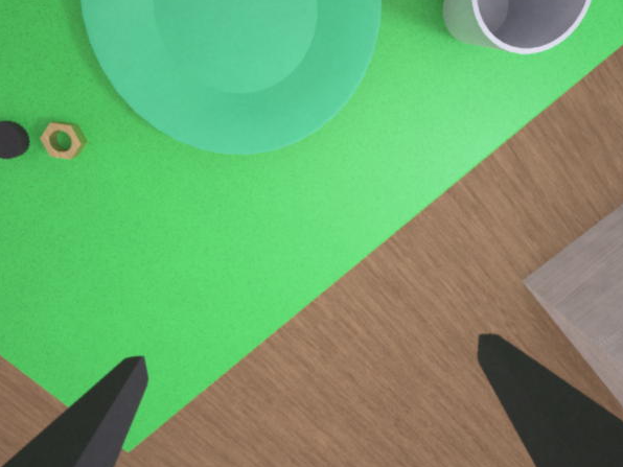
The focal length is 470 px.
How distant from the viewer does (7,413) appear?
1476 mm

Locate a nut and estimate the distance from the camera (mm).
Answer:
(54, 144), 367 mm

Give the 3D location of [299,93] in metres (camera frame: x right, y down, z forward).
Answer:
(-0.009, -0.107, 0.363)

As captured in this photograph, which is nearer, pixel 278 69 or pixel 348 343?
pixel 278 69

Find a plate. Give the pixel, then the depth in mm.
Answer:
(233, 52), 356 mm

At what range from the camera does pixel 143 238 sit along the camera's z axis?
15.80 inches

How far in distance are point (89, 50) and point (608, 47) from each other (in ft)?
1.324

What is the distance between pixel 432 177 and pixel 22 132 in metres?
0.326

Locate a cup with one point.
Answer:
[516, 10]

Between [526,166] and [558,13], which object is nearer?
[558,13]

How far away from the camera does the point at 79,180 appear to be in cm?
38.3

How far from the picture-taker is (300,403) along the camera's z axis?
5.013ft

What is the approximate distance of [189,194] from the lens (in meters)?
0.392

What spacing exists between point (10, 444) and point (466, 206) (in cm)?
158.6

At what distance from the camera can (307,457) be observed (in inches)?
62.79

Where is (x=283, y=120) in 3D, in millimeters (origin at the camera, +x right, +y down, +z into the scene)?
(-21, -87, 364)

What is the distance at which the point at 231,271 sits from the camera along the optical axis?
0.415 meters

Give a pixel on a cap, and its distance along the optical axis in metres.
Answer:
(6,139), 0.359 metres

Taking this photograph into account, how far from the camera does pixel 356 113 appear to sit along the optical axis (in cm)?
37.9

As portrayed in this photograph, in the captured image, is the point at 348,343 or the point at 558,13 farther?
the point at 348,343

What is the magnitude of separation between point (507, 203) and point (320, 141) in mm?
1122
